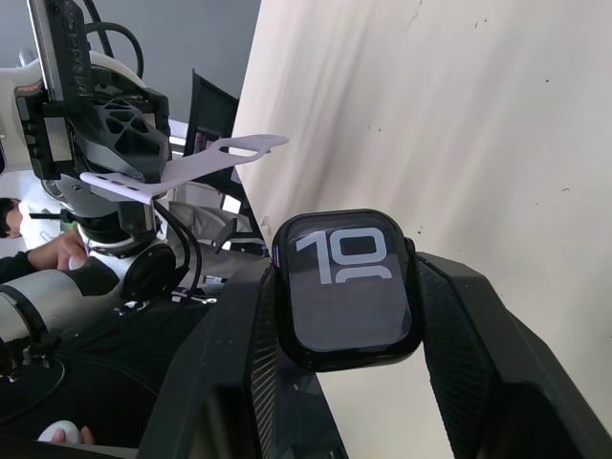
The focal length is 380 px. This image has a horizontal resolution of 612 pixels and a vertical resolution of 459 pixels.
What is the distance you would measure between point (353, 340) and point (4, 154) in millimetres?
188

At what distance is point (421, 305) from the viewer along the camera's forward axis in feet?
0.30

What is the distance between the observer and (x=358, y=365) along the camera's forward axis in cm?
8.7

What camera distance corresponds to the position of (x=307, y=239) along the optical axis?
0.316ft

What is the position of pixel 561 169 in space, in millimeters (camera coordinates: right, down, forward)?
(86, -20, 126)

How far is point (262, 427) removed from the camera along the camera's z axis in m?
0.07

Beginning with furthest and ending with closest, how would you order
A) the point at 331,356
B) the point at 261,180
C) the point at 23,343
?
the point at 261,180, the point at 23,343, the point at 331,356

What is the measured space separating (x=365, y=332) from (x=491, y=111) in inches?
4.75

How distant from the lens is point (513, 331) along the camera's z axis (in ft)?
0.21

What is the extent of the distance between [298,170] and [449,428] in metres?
0.32

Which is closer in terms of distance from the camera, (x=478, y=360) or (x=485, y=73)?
(x=478, y=360)

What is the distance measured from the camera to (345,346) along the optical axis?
8.5cm

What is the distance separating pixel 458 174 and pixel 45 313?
0.32 metres

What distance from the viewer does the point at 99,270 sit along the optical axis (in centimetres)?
33.7

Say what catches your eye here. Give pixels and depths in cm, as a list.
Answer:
- held strap (182, 165): 16.2 cm

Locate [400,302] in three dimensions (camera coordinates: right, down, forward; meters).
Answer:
(0.022, 0.018, 0.090)

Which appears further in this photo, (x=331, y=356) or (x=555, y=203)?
(x=555, y=203)

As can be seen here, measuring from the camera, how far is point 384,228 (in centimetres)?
9.9
